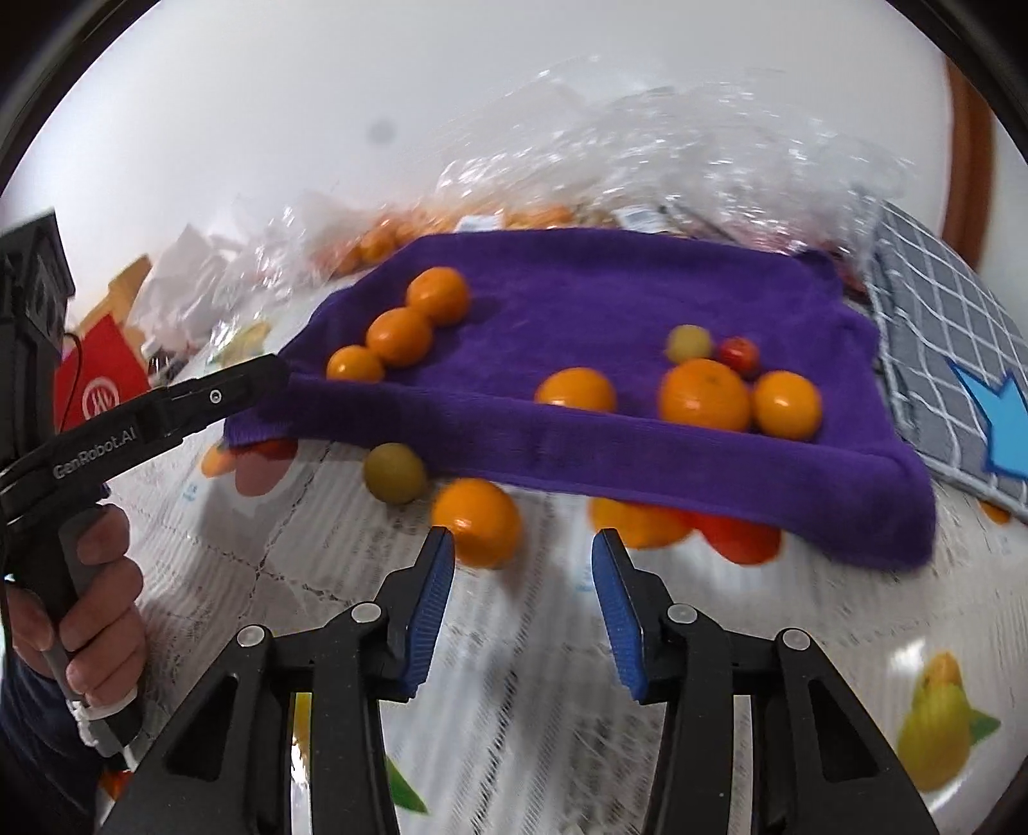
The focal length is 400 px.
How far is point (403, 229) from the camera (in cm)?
39.8
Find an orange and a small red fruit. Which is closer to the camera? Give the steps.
Orange: pixel (476, 511), depth ≈ 13.2 cm
Small red fruit: pixel (737, 352), depth ≈ 18.0 cm
Comparison: 13.2 < 18.0
Answer: orange
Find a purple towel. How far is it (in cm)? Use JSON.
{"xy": [558, 297], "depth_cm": 26.9}
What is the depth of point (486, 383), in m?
0.21
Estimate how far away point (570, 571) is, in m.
0.14
